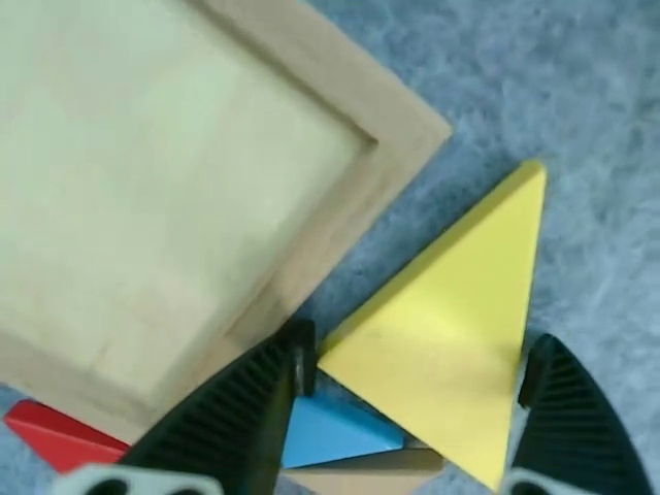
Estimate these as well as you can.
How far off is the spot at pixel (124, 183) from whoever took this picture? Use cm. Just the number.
10.2
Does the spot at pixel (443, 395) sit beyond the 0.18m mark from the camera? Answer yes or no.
No.
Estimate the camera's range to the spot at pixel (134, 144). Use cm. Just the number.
9.8
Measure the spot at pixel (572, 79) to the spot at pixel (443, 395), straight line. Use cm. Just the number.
7.9
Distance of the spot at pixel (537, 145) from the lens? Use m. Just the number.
0.098
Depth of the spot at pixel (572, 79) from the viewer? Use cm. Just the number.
9.2
